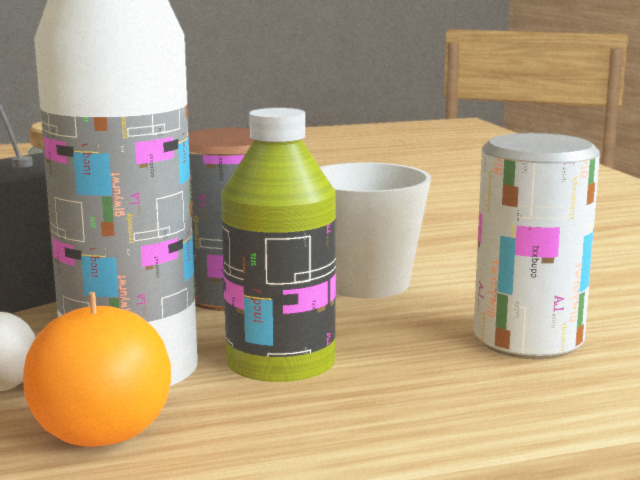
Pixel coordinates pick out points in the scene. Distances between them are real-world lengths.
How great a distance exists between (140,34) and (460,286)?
12.29 inches

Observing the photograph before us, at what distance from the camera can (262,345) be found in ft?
1.77

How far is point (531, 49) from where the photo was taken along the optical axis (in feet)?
7.65

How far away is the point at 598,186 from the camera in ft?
3.21

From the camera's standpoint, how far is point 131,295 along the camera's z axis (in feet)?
1.70

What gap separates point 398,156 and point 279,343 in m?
0.61

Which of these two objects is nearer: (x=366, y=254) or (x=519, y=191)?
(x=519, y=191)

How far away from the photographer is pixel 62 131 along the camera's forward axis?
49.6 cm

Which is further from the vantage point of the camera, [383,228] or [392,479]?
[383,228]

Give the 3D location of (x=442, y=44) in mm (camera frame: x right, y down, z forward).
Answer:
(498, -795, 4028)

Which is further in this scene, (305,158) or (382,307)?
(382,307)

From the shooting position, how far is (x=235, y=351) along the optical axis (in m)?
0.55

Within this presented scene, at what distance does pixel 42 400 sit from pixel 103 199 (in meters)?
0.11

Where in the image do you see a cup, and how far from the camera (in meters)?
(376, 226), 0.650 meters

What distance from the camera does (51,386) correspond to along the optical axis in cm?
44.7

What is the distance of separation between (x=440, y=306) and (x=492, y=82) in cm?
180.9

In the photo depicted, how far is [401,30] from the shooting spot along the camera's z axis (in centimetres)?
393.5

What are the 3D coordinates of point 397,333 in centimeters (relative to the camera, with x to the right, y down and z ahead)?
(4.8, 5.8, 61.3)
